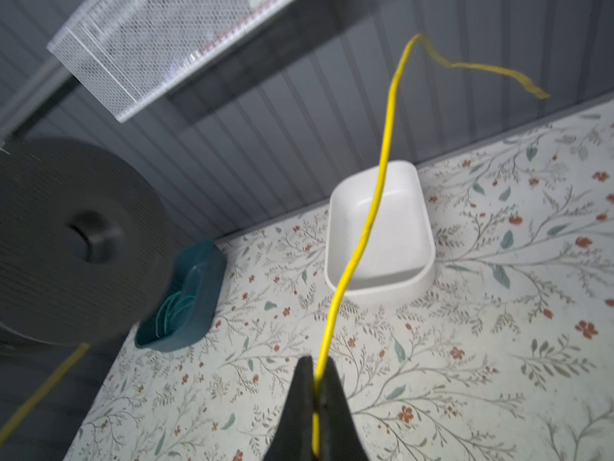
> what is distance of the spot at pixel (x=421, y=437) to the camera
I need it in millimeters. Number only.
281
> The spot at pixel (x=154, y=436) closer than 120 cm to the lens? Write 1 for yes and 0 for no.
1
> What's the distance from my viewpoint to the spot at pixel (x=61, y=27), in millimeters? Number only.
445
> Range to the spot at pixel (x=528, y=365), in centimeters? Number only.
26.9
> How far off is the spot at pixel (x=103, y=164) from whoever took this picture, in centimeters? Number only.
29.6
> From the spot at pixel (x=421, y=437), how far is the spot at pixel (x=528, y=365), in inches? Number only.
5.4
